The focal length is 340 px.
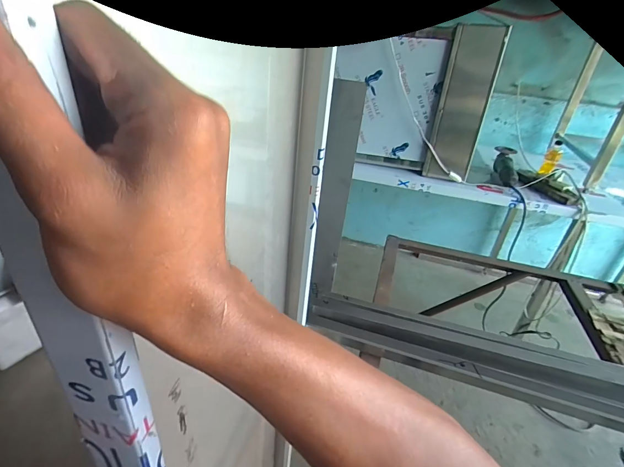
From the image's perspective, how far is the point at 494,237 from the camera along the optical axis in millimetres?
2161

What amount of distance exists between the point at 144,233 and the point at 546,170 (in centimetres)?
177.6

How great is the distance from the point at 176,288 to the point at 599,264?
262.3 cm

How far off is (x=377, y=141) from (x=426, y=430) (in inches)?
53.00

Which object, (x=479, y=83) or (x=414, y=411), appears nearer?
(x=414, y=411)

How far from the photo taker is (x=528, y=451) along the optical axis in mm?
1269

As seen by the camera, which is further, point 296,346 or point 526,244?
point 526,244

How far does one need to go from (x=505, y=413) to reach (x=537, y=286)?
54.6 cm

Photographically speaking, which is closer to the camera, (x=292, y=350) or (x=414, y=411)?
(x=292, y=350)

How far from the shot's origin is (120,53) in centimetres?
10.7

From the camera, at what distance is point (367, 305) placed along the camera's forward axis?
29.42 inches

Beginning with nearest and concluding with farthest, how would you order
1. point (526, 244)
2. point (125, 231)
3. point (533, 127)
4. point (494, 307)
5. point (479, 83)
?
point (125, 231) → point (479, 83) → point (494, 307) → point (533, 127) → point (526, 244)

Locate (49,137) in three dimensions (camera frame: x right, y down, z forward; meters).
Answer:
(-0.072, -0.026, 0.095)

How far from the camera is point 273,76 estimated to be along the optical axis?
457 millimetres

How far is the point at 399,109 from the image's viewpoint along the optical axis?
134.6 cm

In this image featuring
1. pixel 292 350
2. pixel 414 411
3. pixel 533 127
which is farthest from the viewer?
pixel 533 127

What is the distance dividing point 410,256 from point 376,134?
1.11 m

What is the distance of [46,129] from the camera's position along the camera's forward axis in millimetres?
94

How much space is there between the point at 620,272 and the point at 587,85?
3.688ft

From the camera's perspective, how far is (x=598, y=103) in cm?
182.2

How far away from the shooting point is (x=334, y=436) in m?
0.18

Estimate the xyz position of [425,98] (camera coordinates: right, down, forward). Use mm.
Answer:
(430, -509, 1298)

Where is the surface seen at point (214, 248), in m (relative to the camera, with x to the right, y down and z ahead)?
(-0.040, 0.006, 0.142)
